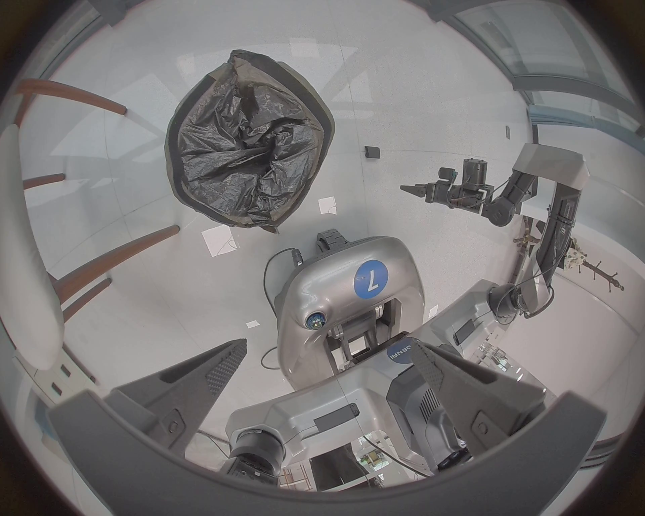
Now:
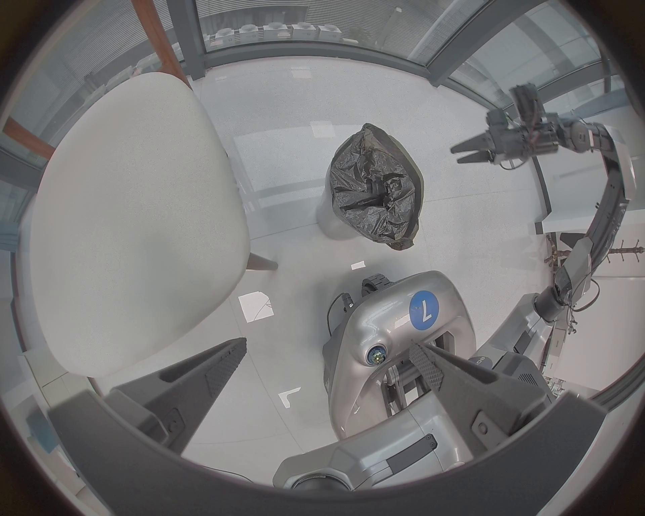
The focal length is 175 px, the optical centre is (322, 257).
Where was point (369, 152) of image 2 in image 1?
[248, 90]
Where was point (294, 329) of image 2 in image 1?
[206, 289]
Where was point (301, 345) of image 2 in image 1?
[215, 305]
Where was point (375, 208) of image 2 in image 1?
[241, 176]
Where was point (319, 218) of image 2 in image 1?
hidden
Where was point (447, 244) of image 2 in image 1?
[395, 206]
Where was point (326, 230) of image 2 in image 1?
hidden
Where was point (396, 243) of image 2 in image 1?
[270, 224]
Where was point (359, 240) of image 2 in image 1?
hidden
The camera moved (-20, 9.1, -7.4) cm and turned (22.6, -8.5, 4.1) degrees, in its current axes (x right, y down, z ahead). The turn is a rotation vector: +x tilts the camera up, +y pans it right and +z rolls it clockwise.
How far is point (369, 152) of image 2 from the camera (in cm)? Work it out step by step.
In image 1: (248, 90)
Lens distortion: too large to triangulate
Depth by eye ≈ 36.1 cm
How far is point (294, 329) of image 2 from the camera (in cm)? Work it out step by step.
In image 1: (206, 289)
Lens distortion: too large to triangulate
Depth by eye ≈ 53.7 cm
